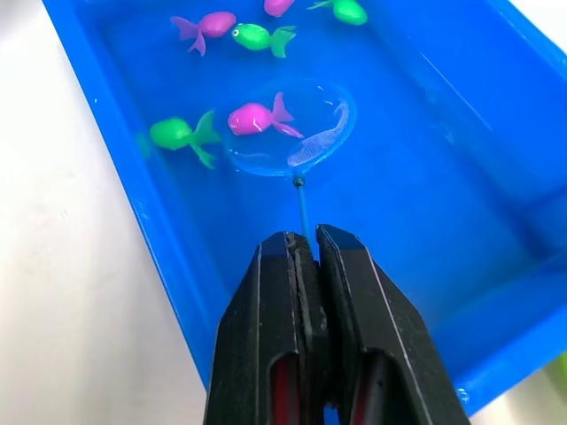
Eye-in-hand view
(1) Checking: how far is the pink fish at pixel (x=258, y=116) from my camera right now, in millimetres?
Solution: Roughly 179 millimetres.
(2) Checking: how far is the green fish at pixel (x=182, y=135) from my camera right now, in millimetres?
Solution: Roughly 179 millimetres.
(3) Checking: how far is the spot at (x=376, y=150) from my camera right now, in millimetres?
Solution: Roughly 188 millimetres.
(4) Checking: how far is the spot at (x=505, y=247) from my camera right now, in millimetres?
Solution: Roughly 170 millimetres.
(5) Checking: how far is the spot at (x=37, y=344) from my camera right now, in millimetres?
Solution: Roughly 159 millimetres.
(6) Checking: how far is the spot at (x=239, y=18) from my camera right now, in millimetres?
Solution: Roughly 217 millimetres.
